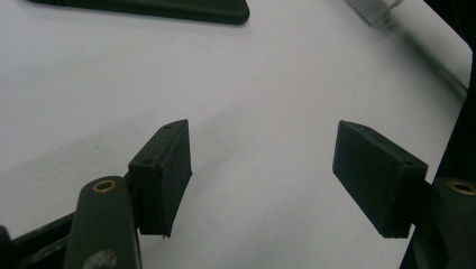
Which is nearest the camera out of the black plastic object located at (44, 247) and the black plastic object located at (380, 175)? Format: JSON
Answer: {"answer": "black plastic object located at (44, 247)"}
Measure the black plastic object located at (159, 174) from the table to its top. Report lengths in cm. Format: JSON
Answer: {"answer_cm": 5}
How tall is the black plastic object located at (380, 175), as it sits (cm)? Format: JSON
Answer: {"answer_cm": 9}
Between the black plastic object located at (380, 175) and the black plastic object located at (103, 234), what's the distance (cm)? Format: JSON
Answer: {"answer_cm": 10}
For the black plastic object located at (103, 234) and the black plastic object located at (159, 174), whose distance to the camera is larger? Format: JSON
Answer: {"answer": "black plastic object located at (159, 174)"}
